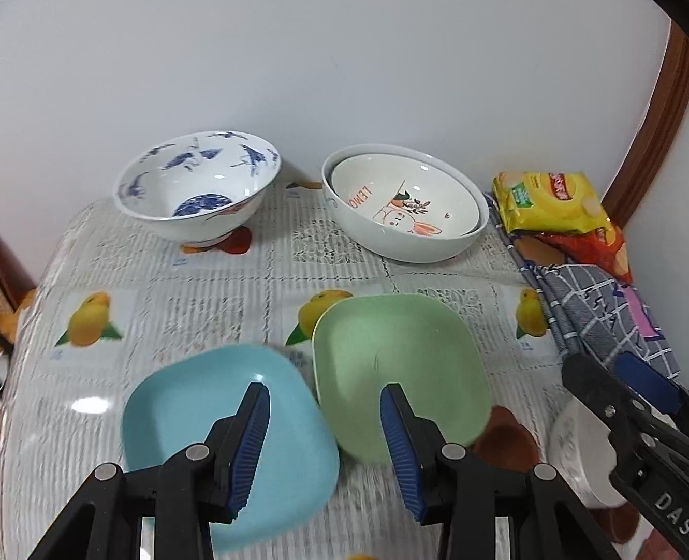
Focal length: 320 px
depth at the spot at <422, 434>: 3.2 inches
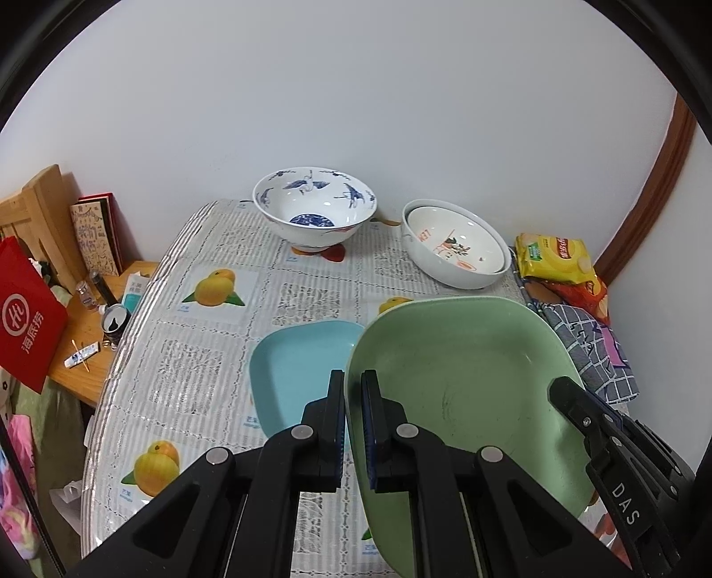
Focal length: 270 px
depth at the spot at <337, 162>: 16.7 inches
